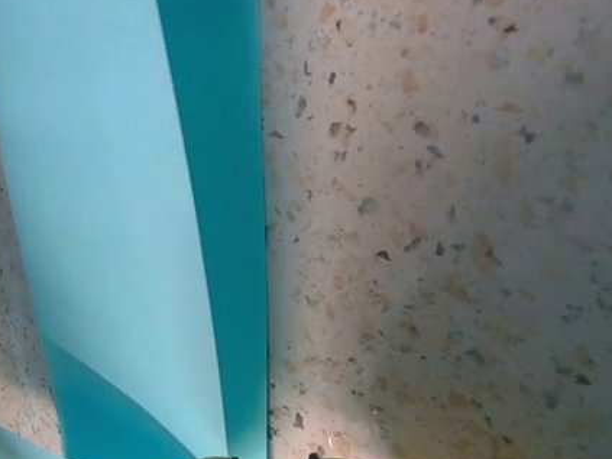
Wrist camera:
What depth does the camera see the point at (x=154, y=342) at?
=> The depth is 0.131 m.
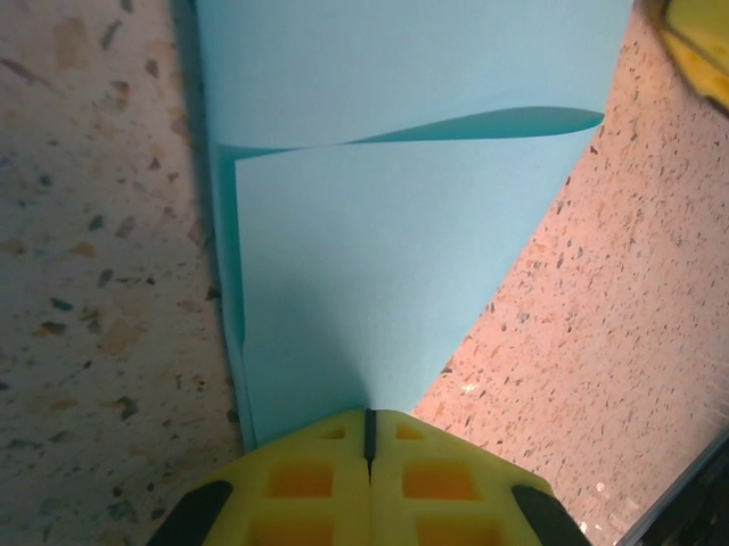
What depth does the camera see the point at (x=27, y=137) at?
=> The depth is 0.048 m.
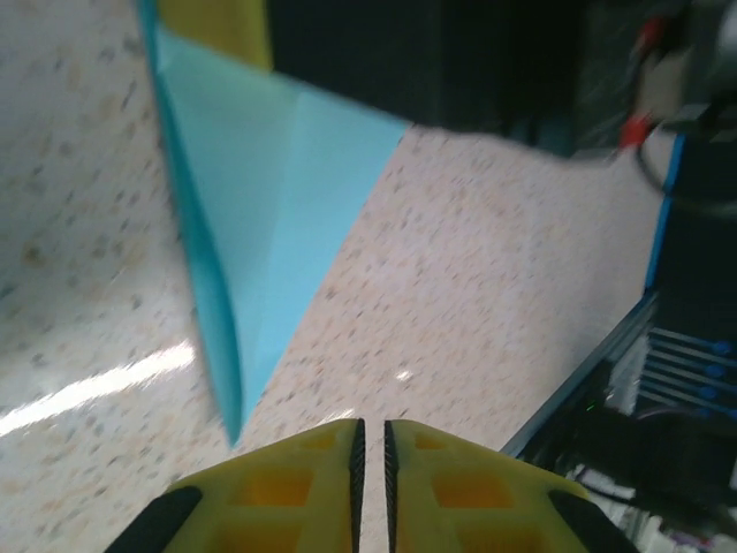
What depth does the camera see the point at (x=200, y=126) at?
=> The depth is 0.117 m.
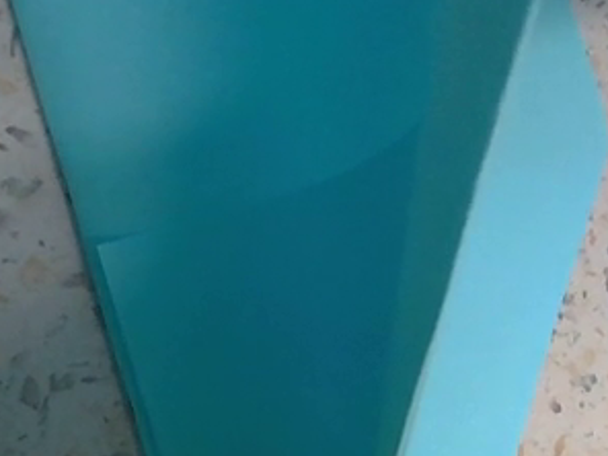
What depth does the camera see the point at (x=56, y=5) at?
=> The depth is 0.103 m.
